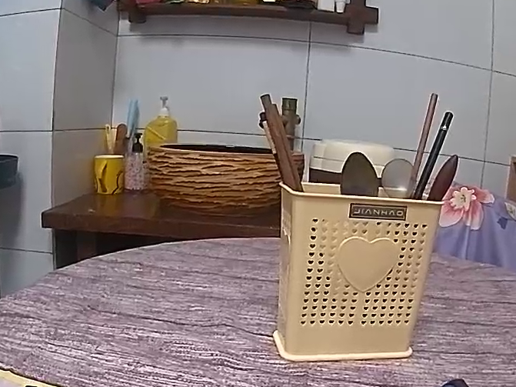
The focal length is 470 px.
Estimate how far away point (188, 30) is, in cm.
131.4
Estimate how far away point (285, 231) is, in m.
0.415
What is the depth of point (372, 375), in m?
0.399
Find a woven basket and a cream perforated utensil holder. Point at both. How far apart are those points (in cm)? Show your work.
Woven basket: at (206, 178), depth ≈ 99.7 cm
Cream perforated utensil holder: at (356, 258), depth ≈ 39.9 cm
Gap across the image ≈ 24.0 cm
Depth gap = 99.7 - 39.9 = 59.8 cm
Total distance = sqrt(gap across the image^2 + depth gap^2) = sqrt(24.0^2 + 59.8^2) = 64.4 cm
